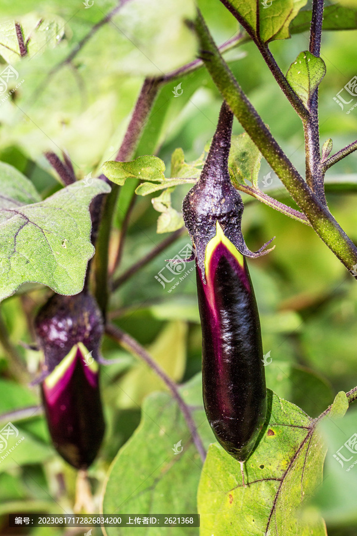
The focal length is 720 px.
Question: what depth is the green leaf near x=159, y=461 at
Answer in m.
Answer: about 0.443 m

Question: Tell me how far into the scene the purple eggplant near x=227, y=302 sits, measured from the camera. Answer in m.
Answer: about 0.327 m

Question: Guess the length of the purple eggplant near x=227, y=302. Answer in m.
Answer: about 0.164 m

